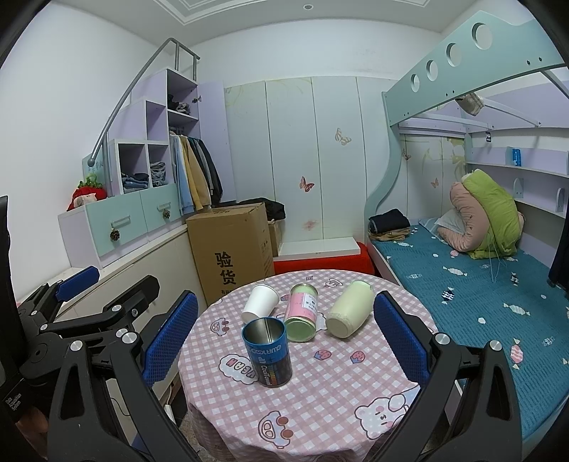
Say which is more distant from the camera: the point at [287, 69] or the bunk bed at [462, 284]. point at [287, 69]
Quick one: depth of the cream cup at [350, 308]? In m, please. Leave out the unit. 0.394
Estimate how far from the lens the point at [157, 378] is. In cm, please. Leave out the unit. 6.3
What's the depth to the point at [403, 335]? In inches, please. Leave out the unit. 3.1
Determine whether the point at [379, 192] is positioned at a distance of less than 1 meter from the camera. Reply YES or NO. NO
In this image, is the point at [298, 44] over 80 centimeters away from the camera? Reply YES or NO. YES
